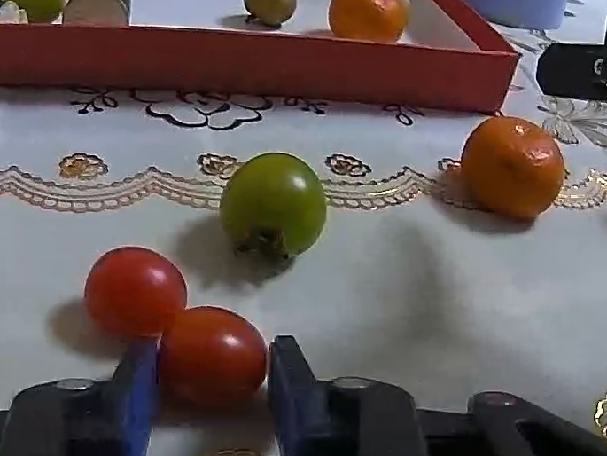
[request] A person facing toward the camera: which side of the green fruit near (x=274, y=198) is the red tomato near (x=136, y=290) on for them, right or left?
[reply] Right.
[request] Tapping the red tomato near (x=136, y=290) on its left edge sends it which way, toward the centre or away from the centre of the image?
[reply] Toward the centre.
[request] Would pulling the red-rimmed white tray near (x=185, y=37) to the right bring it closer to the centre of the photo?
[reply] Yes.
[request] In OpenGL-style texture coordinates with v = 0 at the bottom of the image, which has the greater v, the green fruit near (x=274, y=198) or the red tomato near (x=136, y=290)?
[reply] The green fruit.
